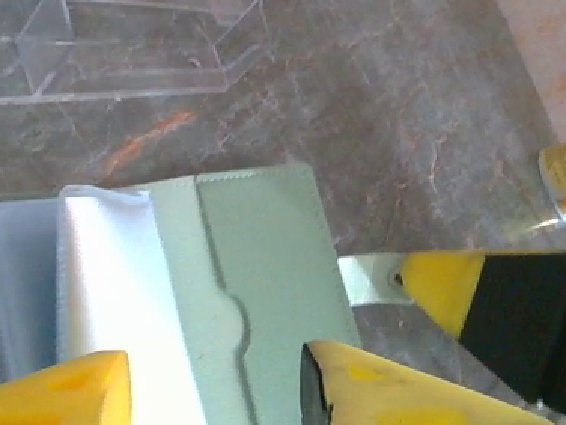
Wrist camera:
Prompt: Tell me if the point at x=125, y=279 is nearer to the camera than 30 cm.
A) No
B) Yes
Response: B

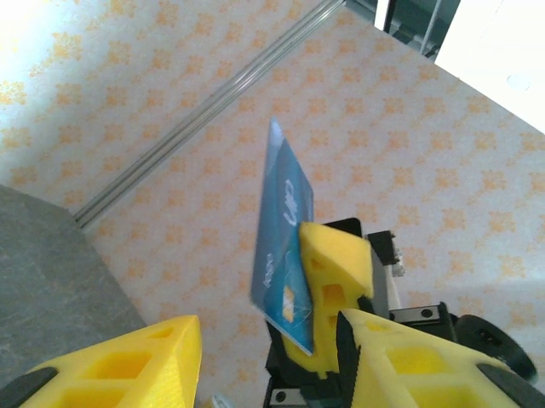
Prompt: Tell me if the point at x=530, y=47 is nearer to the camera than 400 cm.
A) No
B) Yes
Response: B

